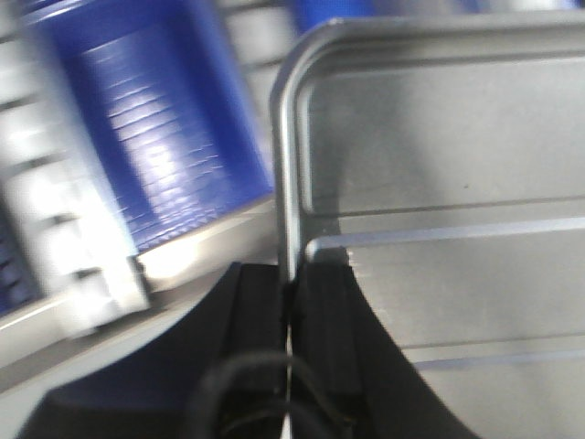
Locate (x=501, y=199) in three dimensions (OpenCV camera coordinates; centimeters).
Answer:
(6.0, 0.0, 12.4)

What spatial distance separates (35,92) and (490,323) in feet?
0.910

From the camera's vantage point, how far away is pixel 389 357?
0.077 meters

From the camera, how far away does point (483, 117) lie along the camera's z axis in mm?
116

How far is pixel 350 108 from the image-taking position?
0.363 feet

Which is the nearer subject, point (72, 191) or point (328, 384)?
point (328, 384)

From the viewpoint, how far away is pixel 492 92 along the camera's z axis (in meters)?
0.114

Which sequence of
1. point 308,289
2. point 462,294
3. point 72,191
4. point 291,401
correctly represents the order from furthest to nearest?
point 72,191 > point 462,294 > point 308,289 > point 291,401

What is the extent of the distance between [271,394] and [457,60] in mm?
87

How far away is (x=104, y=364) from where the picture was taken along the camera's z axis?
0.856 feet

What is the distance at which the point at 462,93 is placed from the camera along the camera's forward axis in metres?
0.113

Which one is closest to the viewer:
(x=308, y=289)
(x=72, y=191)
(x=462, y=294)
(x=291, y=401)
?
(x=291, y=401)

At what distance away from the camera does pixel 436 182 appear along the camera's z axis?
0.120m

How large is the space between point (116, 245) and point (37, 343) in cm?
7.2

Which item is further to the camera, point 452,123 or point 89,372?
point 89,372

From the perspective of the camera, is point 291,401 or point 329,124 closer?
point 291,401

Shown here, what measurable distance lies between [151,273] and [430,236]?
187 mm

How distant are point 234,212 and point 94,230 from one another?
0.094 metres

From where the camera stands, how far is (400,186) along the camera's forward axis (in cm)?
11.9

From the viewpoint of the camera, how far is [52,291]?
0.251m

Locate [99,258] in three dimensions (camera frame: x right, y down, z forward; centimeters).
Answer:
(-10.1, 3.3, 24.9)

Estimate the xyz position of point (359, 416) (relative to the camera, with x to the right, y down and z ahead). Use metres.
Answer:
(0.011, 0.031, 0.065)

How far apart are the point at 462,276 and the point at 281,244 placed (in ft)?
0.186
